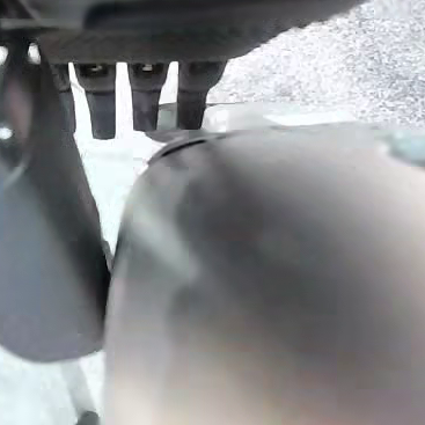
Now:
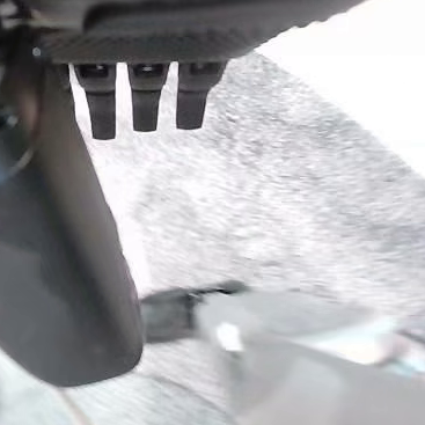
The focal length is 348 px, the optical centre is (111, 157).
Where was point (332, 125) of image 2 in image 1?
hidden
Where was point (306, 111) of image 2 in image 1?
hidden
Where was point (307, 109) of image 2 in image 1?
hidden
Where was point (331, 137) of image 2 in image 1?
hidden
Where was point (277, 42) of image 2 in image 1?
out of view
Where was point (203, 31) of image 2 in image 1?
on the gripper
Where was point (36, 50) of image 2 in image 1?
on the gripper
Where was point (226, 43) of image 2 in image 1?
on the gripper
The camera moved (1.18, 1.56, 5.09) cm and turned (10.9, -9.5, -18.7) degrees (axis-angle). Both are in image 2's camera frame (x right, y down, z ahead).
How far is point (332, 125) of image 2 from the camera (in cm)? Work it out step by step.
Match in image 1: hidden, so can't triangulate
Depth ≈ 50.9 cm
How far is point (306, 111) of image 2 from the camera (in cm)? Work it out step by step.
Match in image 1: hidden, so can't triangulate
Depth ≈ 52.5 cm
